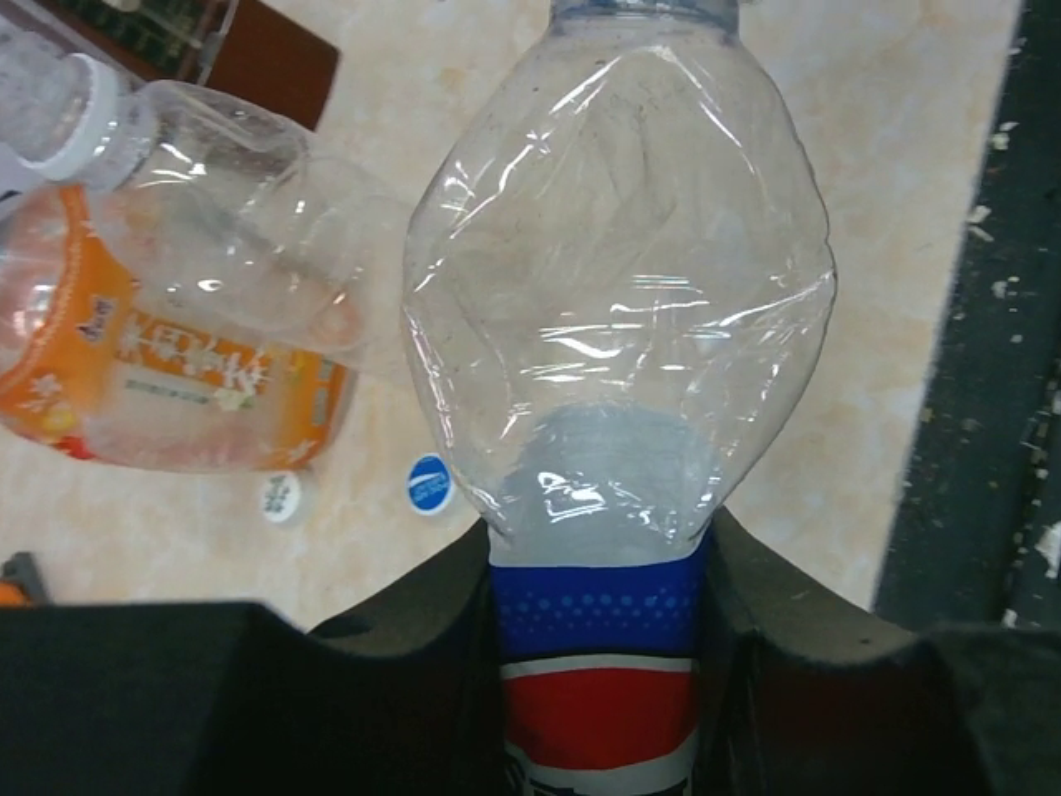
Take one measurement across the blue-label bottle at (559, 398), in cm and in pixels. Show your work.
Actual size ≈ 5.0 cm
Edge pixels: (420, 398), (799, 398)
Size in pixels = 799 − 420 = 379 px
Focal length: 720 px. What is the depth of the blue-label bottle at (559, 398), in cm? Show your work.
Distance from the camera = focal length × actual size ÷ size in pixels = 720 × 5.0 ÷ 379 = 9.5 cm
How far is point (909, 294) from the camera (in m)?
0.263
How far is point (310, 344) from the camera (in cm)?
23.8
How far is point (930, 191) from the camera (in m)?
0.268
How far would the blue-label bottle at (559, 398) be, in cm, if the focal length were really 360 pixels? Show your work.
Distance from the camera = focal length × actual size ÷ size in pixels = 360 × 5.0 ÷ 379 = 4.7 cm
